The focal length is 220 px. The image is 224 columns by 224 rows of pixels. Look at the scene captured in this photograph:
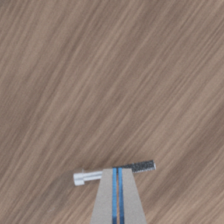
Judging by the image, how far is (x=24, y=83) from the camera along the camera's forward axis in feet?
0.349

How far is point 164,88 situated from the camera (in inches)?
4.40

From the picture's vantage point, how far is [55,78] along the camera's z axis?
10.7 cm

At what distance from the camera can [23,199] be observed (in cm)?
12.8

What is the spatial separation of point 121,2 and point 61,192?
0.105 metres

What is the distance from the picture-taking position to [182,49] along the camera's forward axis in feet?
0.348

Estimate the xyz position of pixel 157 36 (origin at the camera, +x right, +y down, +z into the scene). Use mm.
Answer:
(21, -35, 103)

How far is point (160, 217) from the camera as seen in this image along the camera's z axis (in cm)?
13.9

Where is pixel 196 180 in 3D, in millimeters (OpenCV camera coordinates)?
(50, 41, 132)

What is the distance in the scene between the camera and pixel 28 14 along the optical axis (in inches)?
3.81

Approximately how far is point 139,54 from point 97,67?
21 mm

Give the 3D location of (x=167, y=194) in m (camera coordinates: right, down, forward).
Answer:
(0.034, 0.050, 0.134)

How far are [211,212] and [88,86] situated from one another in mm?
112

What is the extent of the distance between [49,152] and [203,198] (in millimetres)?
98

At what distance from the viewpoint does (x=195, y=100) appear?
115 millimetres

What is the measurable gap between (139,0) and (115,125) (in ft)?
0.199

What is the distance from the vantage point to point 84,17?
0.099m
